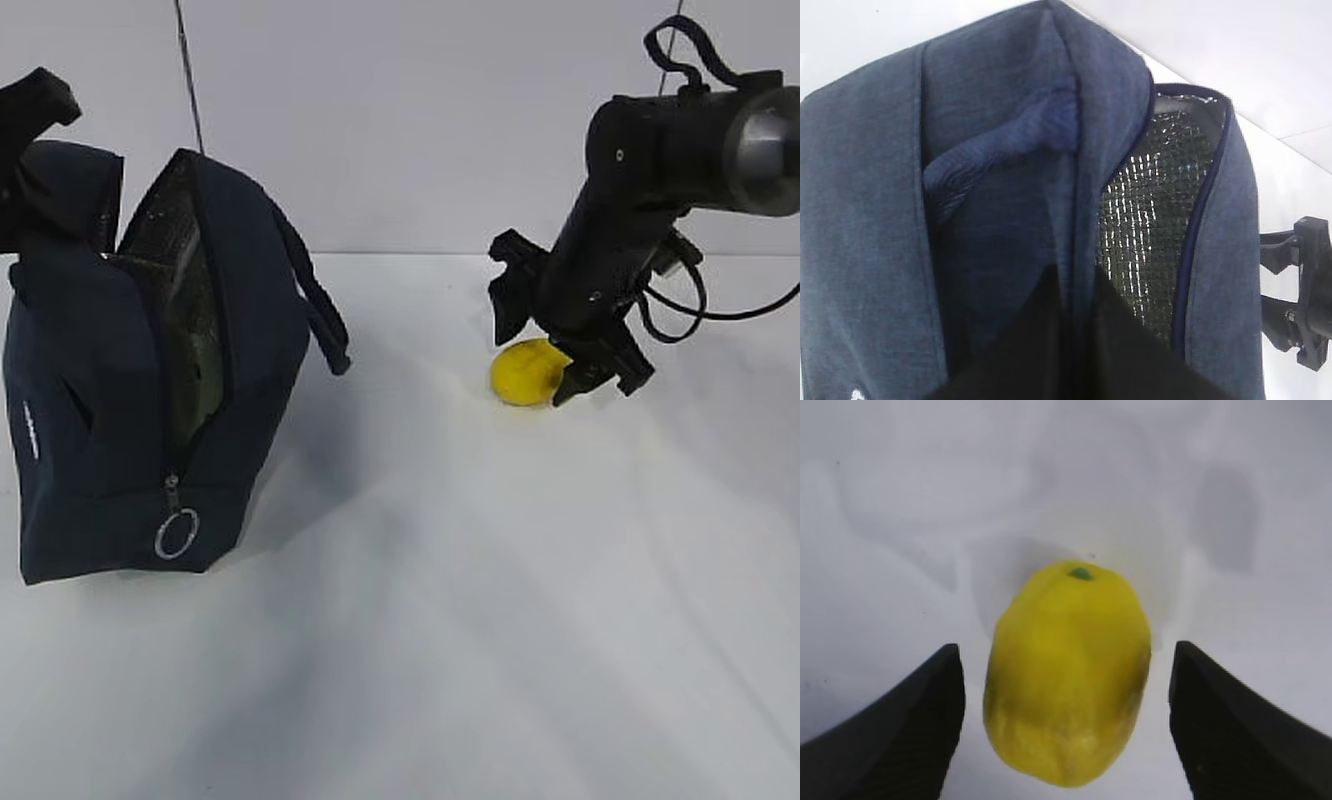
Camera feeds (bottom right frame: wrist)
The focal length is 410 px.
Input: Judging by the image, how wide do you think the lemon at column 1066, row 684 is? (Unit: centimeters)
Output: 4.5 cm
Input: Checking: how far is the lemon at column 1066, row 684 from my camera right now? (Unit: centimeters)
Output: 10.4 cm
